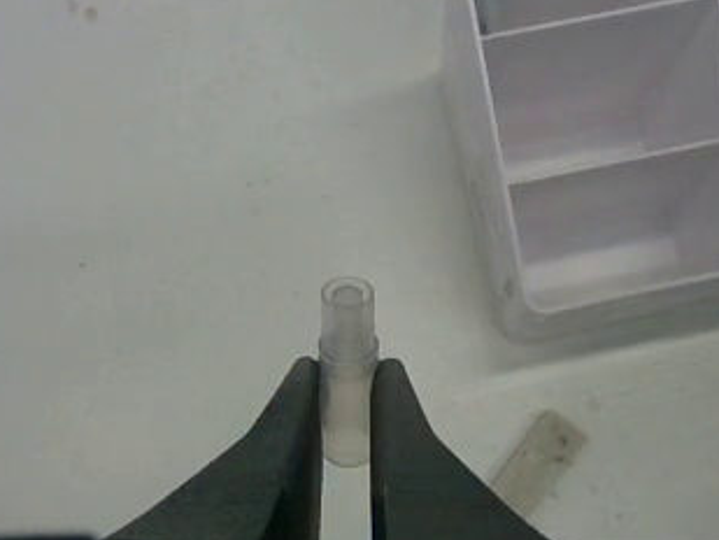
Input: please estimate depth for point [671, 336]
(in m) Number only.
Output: 0.414
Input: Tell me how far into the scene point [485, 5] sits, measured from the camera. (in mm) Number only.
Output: 358
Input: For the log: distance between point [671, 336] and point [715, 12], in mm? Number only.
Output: 149
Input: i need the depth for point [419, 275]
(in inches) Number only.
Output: 16.7
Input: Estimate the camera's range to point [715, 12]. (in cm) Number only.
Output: 33.7
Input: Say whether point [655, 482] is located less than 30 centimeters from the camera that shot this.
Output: no
